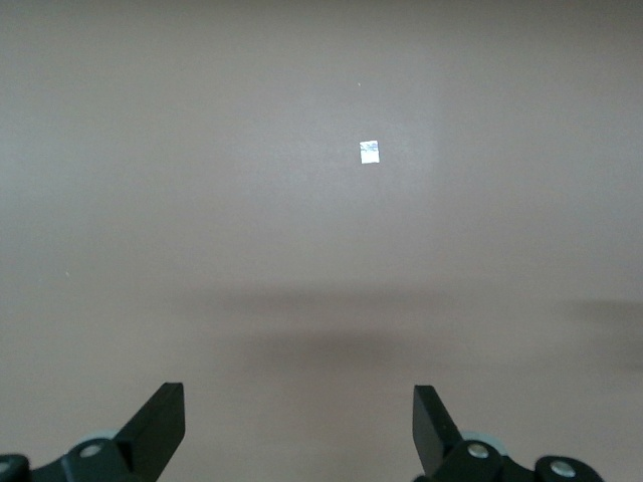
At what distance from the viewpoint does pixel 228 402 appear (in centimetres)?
57.5

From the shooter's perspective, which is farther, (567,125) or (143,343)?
(143,343)

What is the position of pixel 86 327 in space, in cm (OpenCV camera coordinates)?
(-35.3, 12.2, 57.3)

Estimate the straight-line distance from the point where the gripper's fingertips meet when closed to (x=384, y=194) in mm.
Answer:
411

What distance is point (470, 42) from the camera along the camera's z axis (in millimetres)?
519

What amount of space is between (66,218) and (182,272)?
0.609ft

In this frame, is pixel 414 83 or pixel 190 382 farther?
pixel 190 382

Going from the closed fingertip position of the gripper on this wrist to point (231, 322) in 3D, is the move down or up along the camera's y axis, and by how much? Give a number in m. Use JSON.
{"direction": "down", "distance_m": 0.050}

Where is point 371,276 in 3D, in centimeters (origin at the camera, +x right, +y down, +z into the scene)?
(6.6, 4.4, 55.2)

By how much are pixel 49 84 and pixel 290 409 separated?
0.577 meters

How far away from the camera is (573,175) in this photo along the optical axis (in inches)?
20.91

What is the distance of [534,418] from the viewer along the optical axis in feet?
1.844

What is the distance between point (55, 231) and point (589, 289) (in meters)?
0.769

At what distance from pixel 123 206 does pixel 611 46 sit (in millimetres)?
703

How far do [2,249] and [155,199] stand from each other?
242mm

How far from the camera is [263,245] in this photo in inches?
21.79

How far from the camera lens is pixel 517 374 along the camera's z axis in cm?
55.8

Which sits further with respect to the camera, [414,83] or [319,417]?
[319,417]

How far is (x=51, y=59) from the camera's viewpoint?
53.9 centimetres

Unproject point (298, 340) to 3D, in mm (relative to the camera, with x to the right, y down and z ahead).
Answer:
(-37, 138, 564)

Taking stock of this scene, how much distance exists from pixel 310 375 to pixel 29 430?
0.440 meters

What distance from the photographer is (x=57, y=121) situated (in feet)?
1.793

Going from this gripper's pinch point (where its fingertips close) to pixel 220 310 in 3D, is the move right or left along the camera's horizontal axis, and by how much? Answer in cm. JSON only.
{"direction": "left", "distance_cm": 14.1}

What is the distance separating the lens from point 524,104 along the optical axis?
525 mm

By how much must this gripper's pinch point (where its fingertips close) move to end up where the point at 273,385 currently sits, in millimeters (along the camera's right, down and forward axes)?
(-64, 143, 407)
